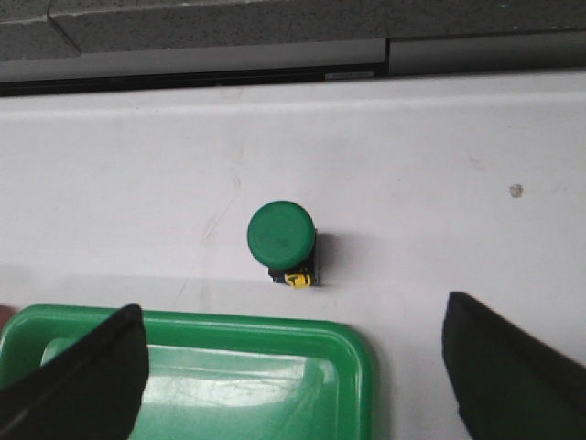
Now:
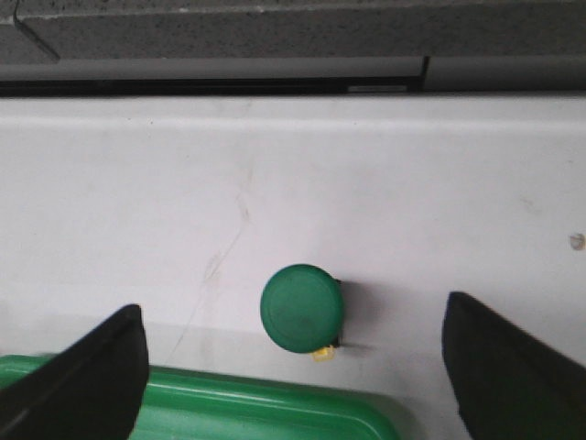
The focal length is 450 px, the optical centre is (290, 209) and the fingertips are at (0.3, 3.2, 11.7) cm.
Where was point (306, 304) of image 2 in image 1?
[283, 229]
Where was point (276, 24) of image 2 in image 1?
[259, 13]
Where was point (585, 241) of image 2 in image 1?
[522, 190]
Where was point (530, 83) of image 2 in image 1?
[476, 65]
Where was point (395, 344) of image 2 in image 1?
[364, 282]
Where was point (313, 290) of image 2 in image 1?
[289, 218]
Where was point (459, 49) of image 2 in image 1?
[408, 31]
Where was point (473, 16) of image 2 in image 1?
[415, 0]
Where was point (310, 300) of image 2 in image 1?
[286, 226]
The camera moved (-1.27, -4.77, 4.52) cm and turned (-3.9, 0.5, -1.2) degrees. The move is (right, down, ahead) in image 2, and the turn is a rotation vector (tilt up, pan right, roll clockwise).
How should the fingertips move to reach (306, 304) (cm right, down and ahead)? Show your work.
Same point in image 1: (283, 229)
Lens distortion: small
Corrected for the turn = (283, 229) rotated by (3.9, -0.5, 1.2) degrees = (279, 198)
Shift in y = 198 - 304 = -106 px
Pixels from centre = 198 - 209 = -11 px
Depth = (focal length × move down - pixels from centre × move ahead) / shift = (450 × (-4.77) - (-11) × 4.52) / (-106) = (-2146.5 - (-49.72)) / (-106) = -2096.78 / (-106) = 19.8 cm
Right of the camera = (x - centre x) × depth / focal length = (306 - 290) × 19.8 / 450 = 0.7 cm
Down from the camera = (y - centre y) × depth / focal length = (304 - 209) × 19.8 / 450 = 4.2 cm
From the fingertips = (right, down, depth) - fingertips = (0.7, 4.2, 19.8) - (0.3, 3.2, 11.7) = (0.4, 1.0, 8.1) cm
Would the fingertips close on that exact spot? no
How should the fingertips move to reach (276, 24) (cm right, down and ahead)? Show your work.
Same point in image 1: (259, 13)
Lens distortion: small
Corrected for the turn = (259, 13) rotated by (3.9, -0.5, 1.2) degrees = (259, -25)
Shift in y = -25 - 24 = -49 px
Pixels from centre = -25 - 209 = -234 px
Depth = (focal length × move down - pixels from centre × move ahead) / shift = (450 × (-4.77) - (-234) × 4.52) / (-49) = (-2146.5 - (-1057.68)) / (-49) = -1088.82 / (-49) = 22.2 cm
Right of the camera = (x - centre x) × depth / focal length = (276 - 290) × 22.2 / 450 = -0.7 cm
Down from the camera = (y - centre y) × depth / focal length = (24 - 209) × 22.2 / 450 = -9.1 cm
From the fingertips = (right, down, depth) - fingertips = (-0.7, -9.1, 22.2) - (0.3, 3.2, 11.7) = (-1.0, -12.3, 10.5) cm
Would the fingertips close on that exact spot? no
